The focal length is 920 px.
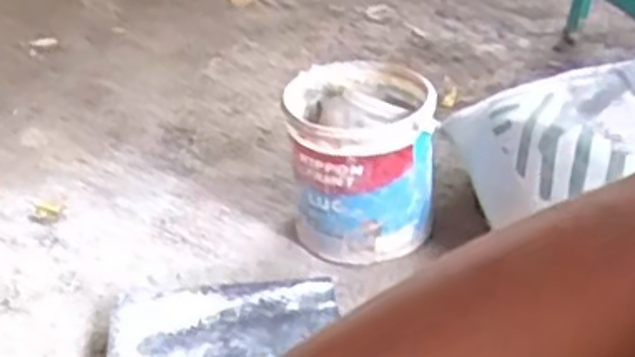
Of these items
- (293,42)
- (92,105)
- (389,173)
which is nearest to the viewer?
(389,173)

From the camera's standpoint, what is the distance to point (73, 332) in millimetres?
1012

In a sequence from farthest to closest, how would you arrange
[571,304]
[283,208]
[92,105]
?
[92,105] → [283,208] → [571,304]

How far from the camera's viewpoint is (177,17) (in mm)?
1601

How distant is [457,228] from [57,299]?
0.52m

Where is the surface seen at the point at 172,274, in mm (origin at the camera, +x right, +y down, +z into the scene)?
(-171, 113, 1102)

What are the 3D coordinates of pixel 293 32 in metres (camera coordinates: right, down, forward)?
(-0.041, -0.250, 1.581)

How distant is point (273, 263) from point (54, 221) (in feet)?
0.94

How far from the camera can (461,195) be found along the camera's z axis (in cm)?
122.5

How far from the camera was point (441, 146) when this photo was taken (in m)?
1.21

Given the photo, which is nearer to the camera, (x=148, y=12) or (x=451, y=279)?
(x=451, y=279)

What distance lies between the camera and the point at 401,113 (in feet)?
3.43

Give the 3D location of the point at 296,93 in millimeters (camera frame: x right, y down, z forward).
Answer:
(-24, -99, 1084)

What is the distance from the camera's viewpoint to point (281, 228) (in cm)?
116.1

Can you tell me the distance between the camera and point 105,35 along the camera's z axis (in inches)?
62.36

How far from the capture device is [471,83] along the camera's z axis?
1.46m

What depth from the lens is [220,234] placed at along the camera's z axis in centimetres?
115.4

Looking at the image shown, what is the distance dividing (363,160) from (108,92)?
55.8 centimetres

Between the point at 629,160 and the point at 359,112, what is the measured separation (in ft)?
0.96

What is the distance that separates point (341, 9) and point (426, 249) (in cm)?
64.5

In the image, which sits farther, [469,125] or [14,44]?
[14,44]

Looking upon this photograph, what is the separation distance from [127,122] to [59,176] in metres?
0.14

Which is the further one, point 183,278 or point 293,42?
point 293,42
